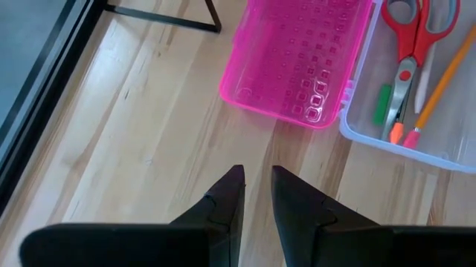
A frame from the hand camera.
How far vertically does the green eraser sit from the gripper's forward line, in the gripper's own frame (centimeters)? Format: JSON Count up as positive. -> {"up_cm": 1.3}
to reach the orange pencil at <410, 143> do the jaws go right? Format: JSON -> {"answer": true}
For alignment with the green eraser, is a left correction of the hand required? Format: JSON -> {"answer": false}
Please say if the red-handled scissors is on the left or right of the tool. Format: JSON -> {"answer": "right"}
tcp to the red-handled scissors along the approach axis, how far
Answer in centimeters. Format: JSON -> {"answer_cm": 18.5}
